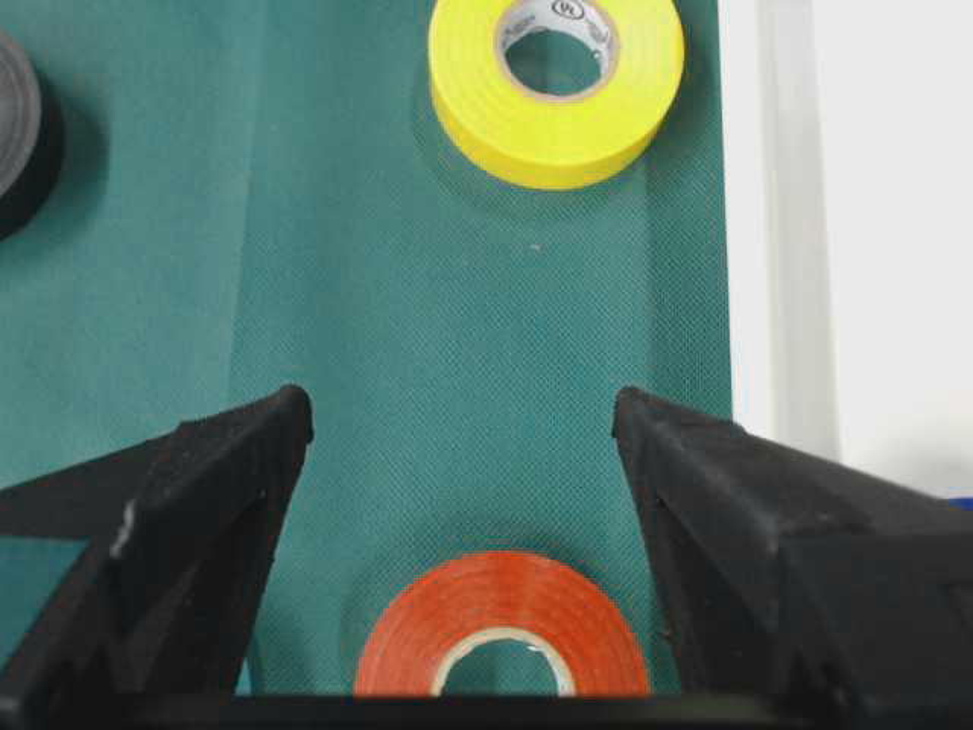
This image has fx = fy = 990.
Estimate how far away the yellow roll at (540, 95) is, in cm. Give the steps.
Physical size ~ 6.9 cm
Edge pixels: (432, 95), (674, 95)
Size in the image = 674 - 432 = 242 px
Distance from the camera = focal length * physical size / size in the image = 990 * 6.9 / 242 = 28.2 cm
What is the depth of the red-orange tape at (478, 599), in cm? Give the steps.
Physical size ~ 6.3 cm
Edge pixels: (377, 624), (627, 624)
Size in the image = 627 - 377 = 250 px
Distance from the camera = focal length * physical size / size in the image = 990 * 6.3 / 250 = 24.9 cm
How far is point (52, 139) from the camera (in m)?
0.283
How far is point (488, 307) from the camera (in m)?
0.285
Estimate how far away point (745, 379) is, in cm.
23.9
